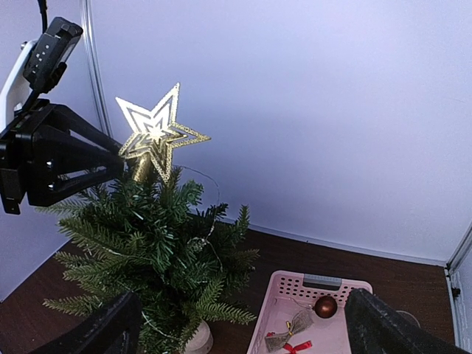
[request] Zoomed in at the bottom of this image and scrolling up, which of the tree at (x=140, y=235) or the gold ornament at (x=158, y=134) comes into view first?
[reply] the tree
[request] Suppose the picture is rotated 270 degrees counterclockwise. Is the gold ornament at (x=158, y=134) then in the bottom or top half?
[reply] top
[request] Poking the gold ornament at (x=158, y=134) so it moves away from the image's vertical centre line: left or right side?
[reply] right
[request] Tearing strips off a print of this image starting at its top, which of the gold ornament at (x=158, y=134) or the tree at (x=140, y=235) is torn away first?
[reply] the gold ornament
